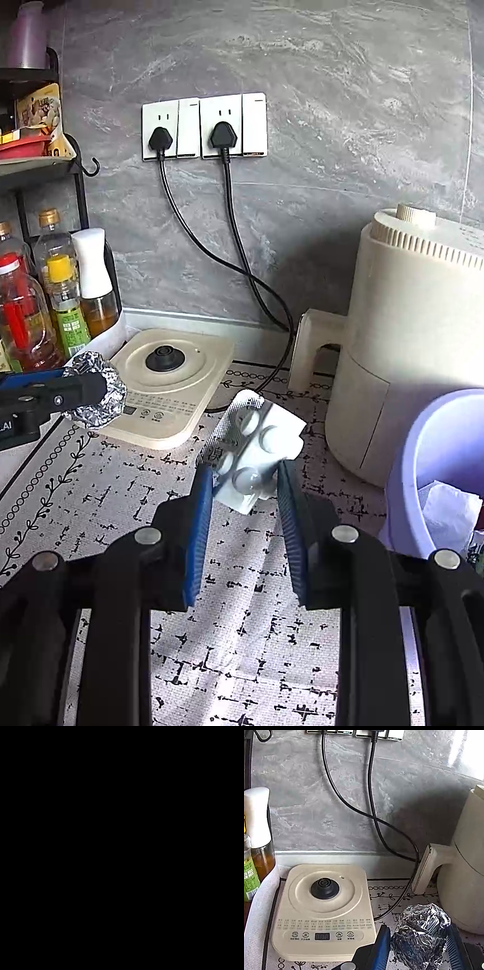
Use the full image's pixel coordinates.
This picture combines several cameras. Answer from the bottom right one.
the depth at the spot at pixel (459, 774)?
Approximately 37.9 centimeters
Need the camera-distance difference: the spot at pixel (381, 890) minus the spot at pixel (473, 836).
Approximately 13.9 centimeters
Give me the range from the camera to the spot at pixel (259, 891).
Approximately 33.9 centimeters
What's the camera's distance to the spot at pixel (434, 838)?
Approximately 45.7 centimeters
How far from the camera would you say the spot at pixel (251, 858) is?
Approximately 31.6 centimeters
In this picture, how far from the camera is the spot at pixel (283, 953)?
Approximately 24.9 centimeters
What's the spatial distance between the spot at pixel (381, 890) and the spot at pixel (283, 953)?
Approximately 24.9 centimeters
